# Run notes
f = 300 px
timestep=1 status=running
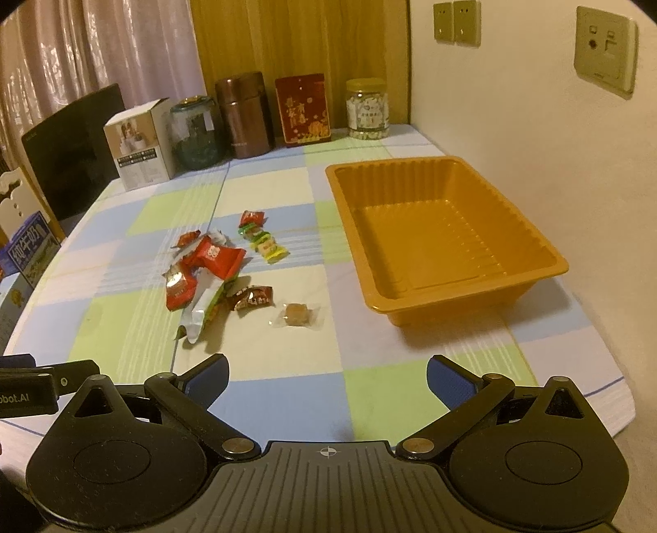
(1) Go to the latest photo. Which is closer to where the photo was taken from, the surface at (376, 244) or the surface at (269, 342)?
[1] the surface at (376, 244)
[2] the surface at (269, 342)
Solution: [2] the surface at (269, 342)
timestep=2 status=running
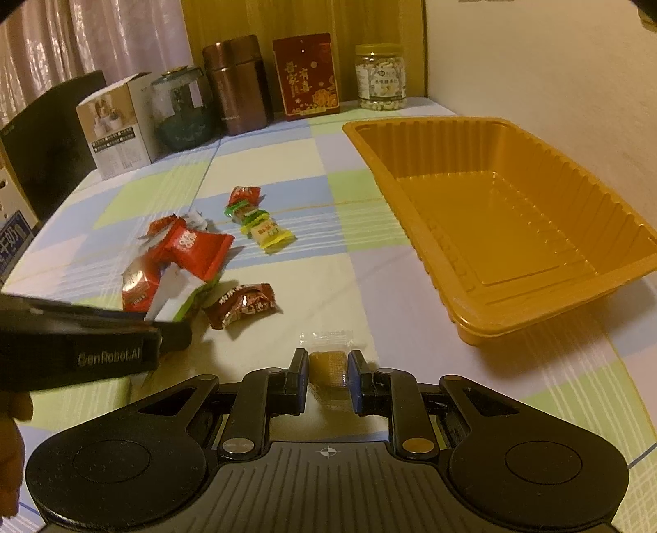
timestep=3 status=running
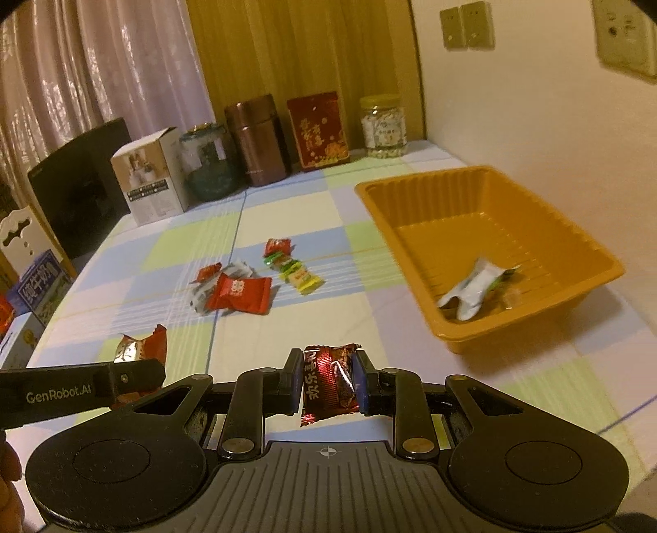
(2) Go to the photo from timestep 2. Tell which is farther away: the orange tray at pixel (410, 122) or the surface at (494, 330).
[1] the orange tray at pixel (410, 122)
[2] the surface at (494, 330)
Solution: [1] the orange tray at pixel (410, 122)
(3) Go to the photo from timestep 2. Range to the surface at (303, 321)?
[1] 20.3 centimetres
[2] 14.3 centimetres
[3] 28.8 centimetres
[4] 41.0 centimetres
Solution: [1] 20.3 centimetres
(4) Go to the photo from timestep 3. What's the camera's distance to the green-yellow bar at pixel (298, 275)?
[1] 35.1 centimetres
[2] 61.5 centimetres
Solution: [1] 35.1 centimetres
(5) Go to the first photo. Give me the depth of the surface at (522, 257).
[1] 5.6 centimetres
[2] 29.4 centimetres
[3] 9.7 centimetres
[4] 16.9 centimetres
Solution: [2] 29.4 centimetres
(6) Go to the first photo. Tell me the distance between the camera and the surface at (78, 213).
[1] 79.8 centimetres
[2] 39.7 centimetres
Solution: [1] 79.8 centimetres
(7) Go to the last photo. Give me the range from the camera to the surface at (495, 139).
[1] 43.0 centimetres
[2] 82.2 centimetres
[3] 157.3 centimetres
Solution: [1] 43.0 centimetres
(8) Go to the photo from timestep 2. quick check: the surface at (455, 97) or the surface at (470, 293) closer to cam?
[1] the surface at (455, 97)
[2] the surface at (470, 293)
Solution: [2] the surface at (470, 293)
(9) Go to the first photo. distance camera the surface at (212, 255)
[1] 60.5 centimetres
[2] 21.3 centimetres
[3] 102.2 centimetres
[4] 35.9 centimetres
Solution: [4] 35.9 centimetres
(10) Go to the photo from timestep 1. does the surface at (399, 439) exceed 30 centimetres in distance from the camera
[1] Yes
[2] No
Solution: [2] No
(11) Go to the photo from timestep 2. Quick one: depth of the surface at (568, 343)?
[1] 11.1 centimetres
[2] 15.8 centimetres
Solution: [2] 15.8 centimetres
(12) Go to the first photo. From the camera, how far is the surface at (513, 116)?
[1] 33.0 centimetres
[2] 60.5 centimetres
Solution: [1] 33.0 centimetres
